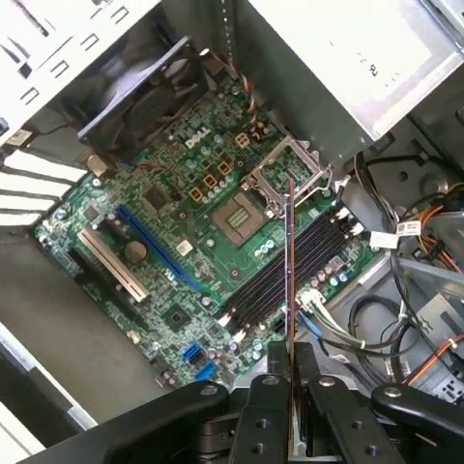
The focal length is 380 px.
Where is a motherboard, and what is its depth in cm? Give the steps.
Pixel: (169, 236)
Opposite edges: (108, 316), (306, 146)
Size in the image = √((306 - 108)² + (316 - 146)²) = 261 px
Actual size ≈ 25.0 cm
Depth = focal length · actual size / size in the image = 380 · 25.0 / 261 = 36.4 cm
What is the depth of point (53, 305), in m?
0.317
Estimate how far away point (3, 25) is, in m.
0.362
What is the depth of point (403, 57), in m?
0.226
